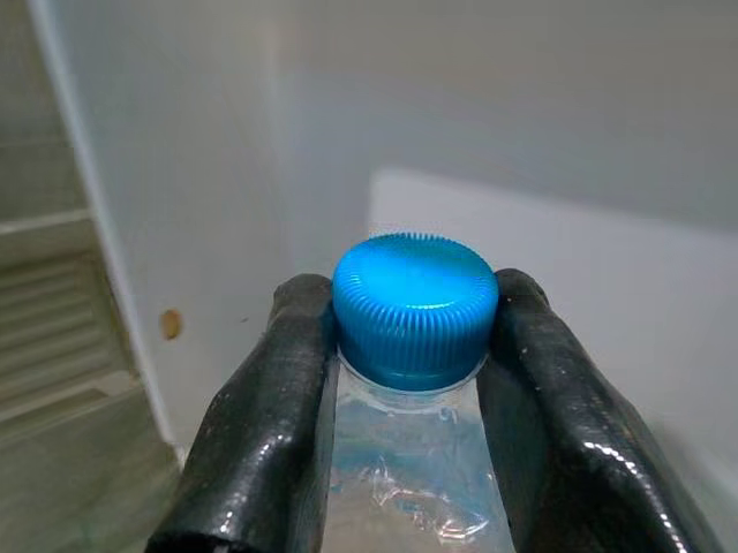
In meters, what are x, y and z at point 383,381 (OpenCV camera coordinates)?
(0.002, 0.019, 0.080)

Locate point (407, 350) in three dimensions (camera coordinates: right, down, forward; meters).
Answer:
(0.006, 0.013, 0.076)

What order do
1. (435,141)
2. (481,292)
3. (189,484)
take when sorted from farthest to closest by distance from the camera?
(435,141) > (481,292) > (189,484)

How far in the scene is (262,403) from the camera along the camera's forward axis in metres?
0.061

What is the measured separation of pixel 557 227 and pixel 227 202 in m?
0.128

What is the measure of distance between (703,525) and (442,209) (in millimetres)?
147

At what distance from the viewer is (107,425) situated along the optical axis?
1.423 ft

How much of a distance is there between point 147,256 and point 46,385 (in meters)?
0.323

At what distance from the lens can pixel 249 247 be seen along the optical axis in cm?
20.1

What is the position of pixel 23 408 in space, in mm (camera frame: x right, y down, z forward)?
(-289, 113, 382)

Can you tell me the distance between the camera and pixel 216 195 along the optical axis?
0.180 m

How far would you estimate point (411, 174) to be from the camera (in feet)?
0.626

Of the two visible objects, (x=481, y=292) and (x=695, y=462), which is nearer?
(x=481, y=292)

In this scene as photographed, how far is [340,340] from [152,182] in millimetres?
114

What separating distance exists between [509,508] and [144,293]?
0.503 ft

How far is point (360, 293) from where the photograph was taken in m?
0.079

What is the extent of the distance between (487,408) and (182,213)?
0.137 metres

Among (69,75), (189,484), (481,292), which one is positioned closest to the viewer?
(189,484)

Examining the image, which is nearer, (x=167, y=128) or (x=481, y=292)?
(x=481, y=292)

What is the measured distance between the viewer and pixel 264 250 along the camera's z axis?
0.679 feet

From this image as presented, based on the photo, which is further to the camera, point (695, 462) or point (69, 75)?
point (695, 462)

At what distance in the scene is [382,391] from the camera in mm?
81

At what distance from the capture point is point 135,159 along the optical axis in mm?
153
